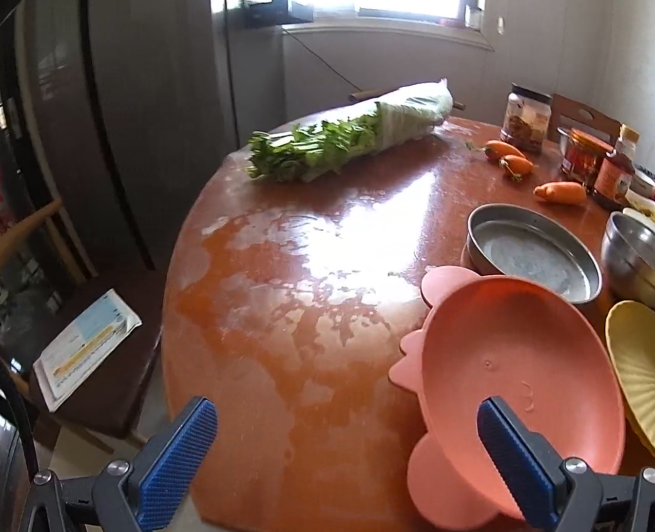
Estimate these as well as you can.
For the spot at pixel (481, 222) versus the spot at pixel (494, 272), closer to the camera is the spot at pixel (494, 272).
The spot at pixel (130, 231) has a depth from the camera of one hundred ten centimetres.
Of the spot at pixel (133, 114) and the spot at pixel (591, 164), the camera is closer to the spot at pixel (591, 164).
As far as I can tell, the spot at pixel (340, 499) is twelve centimetres from the camera.
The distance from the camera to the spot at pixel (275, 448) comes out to fourteen centimetres.
